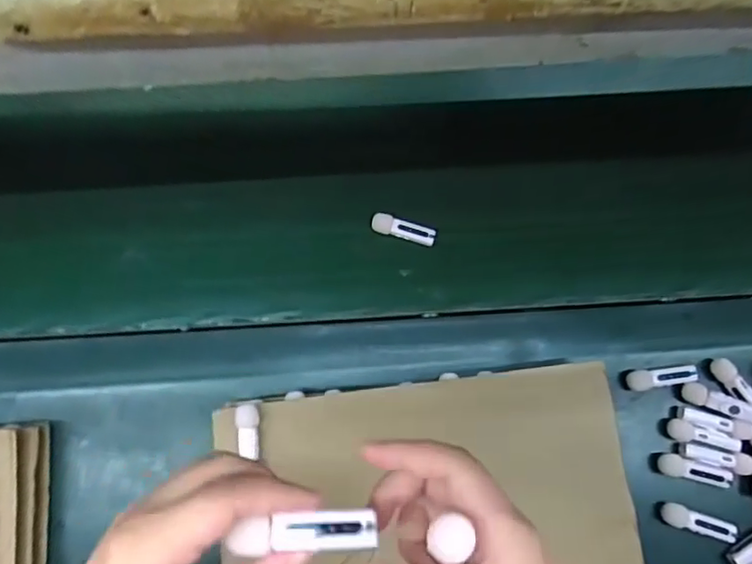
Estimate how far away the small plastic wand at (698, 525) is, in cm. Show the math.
Edges: (659, 509), (736, 538)
Actual size ≈ 7.6 cm
Size in the image = √((736 − 659)² + (538 − 509)²) = 82 px
Focal length ≈ 580 px
Distance from the camera = focal length × actual size ÷ size in the image = 580 × 7.6 ÷ 82 = 53.8 cm
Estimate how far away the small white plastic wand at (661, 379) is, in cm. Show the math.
Edges: (625, 381), (698, 374)
Actual size ≈ 7.1 cm
Size in the image = √((698 − 625)² + (381 − 374)²) = 73 px
Distance from the camera = focal length × actual size ÷ size in the image = 580 × 7.1 ÷ 73 = 56.4 cm
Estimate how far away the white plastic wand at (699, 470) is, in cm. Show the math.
Edges: (656, 461), (733, 480)
Actual size ≈ 7.4 cm
Size in the image = √((733 − 656)² + (480 − 461)²) = 79 px
Distance from the camera = focal length × actual size ÷ size in the image = 580 × 7.4 ÷ 79 = 54.3 cm
